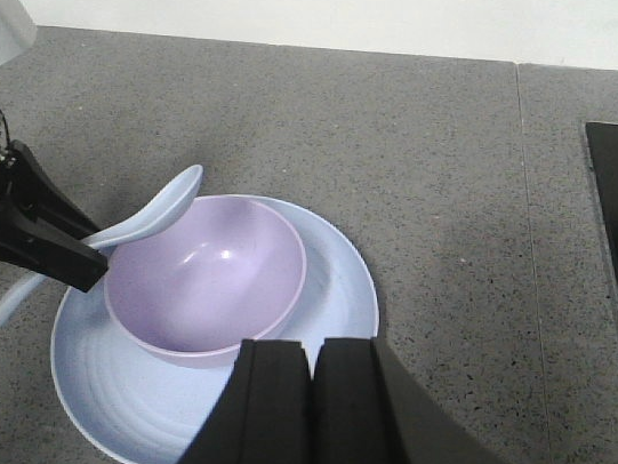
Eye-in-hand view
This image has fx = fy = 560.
For this image, determine the depth of the spot at pixel (394, 200).
A: 49.8 cm
B: 101.2 cm
C: 12.1 cm
D: 24.5 cm
Answer:
A: 49.8 cm
distance from camera to the spot at pixel (414, 281)?
A: 20.6 cm
B: 93.7 cm
C: 43.9 cm
Answer:
C: 43.9 cm
Report the depth value at the spot at pixel (90, 231).
A: 75.7 cm
B: 52.4 cm
C: 36.3 cm
D: 25.1 cm
Answer:
C: 36.3 cm
